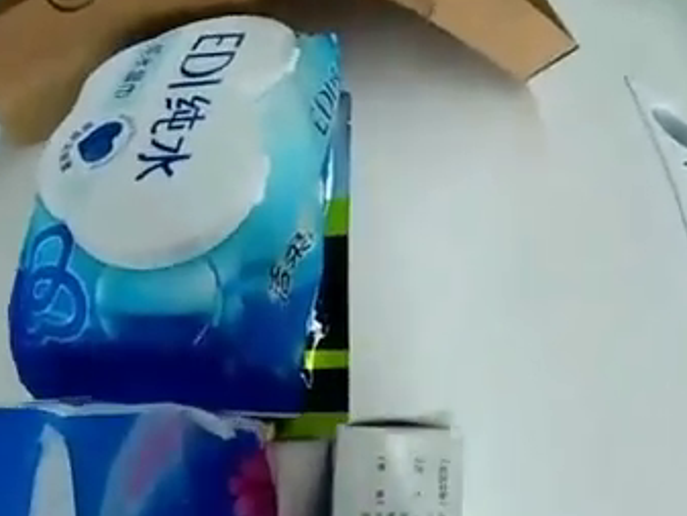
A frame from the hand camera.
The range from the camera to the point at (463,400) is 14 centimeters.
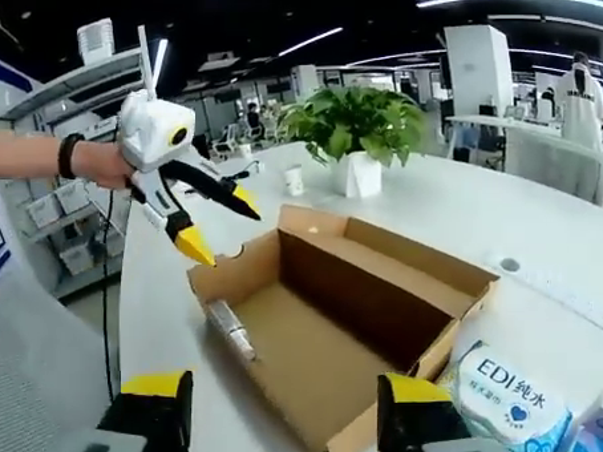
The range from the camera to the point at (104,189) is 98 centimeters.
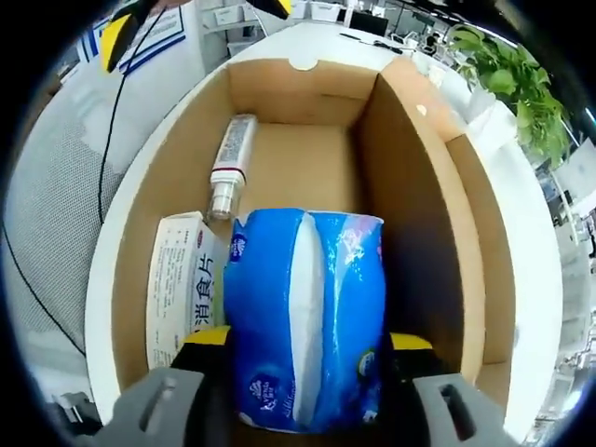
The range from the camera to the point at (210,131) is 14 centimeters.
